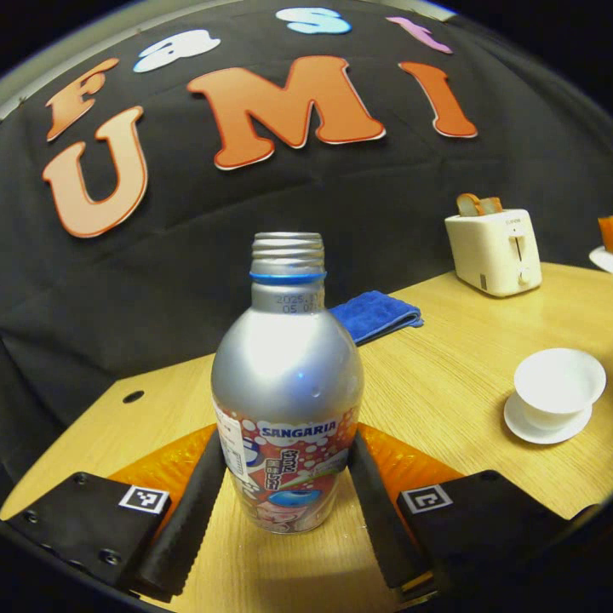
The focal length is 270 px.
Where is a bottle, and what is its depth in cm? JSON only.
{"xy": [286, 363], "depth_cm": 8.5}
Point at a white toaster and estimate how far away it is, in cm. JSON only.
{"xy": [494, 245], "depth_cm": 35.0}
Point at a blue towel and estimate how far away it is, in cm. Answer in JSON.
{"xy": [373, 313], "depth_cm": 46.8}
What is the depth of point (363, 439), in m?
0.111
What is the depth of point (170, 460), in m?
0.092
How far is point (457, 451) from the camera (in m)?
0.154
